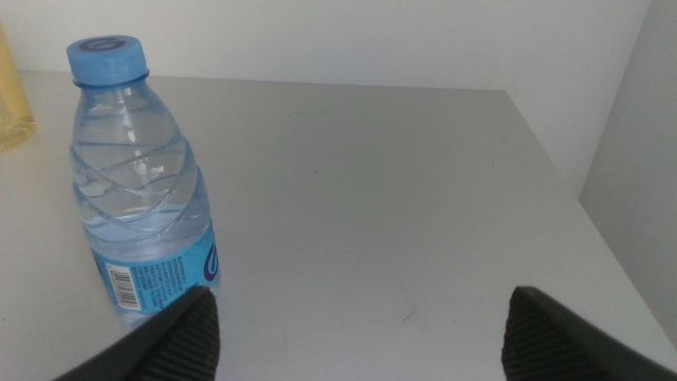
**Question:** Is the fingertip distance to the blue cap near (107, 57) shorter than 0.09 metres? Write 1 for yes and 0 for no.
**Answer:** 0

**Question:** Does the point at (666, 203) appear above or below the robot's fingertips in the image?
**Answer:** above

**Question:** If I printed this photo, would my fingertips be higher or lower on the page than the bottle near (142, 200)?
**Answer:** lower

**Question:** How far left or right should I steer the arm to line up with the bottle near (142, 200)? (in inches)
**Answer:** 4.0 inches left

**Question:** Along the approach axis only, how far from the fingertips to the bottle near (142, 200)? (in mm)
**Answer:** approximately 112 millimetres

